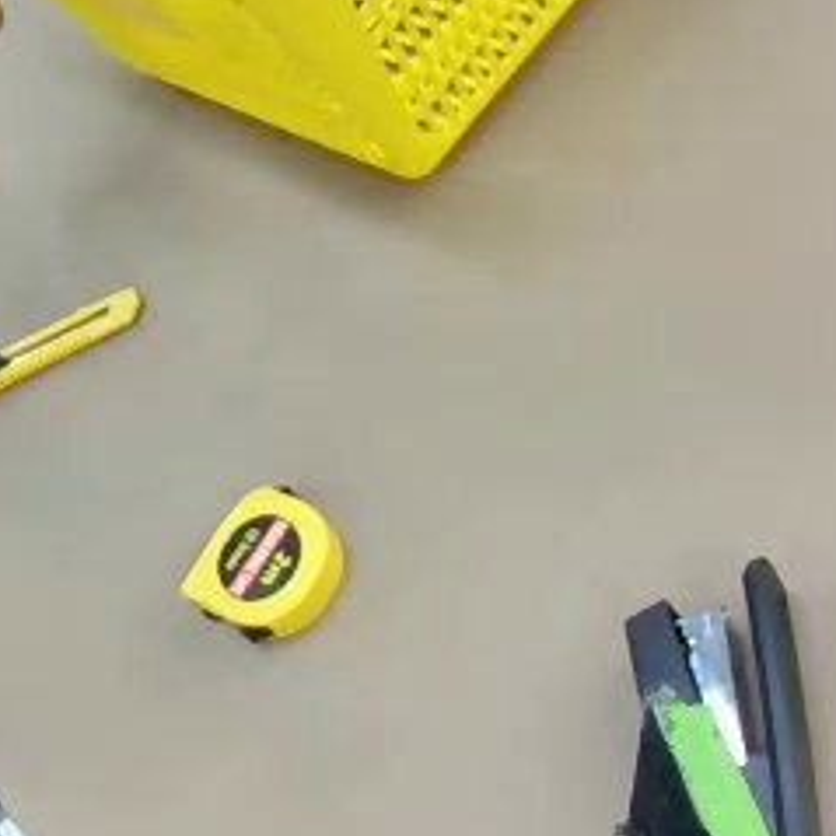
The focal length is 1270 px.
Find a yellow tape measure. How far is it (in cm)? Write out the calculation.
Location: (267, 571)
Edges: (235, 623), (313, 507)
Size in pixels = √((313 − 235)² + (623 − 507)²) = 140 px
Actual size ≈ 5.7 cm
Distance from the camera = focal length × actual size / size in pixels = 1270 × 5.7 / 140 = 51.7 cm
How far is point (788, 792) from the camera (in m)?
0.357
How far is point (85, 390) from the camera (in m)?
0.667
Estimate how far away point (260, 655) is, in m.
0.522
